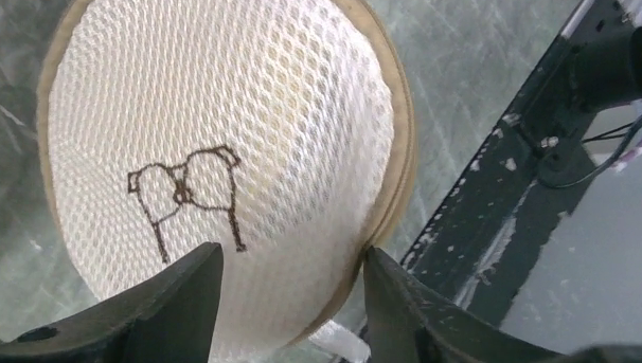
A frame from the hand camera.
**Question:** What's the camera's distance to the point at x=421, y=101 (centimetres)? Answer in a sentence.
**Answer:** It's about 38.4 cm away.

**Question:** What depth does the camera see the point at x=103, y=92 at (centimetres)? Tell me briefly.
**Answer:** Depth: 17.2 cm.

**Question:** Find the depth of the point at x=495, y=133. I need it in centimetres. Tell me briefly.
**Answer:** 41.5 cm, roughly.

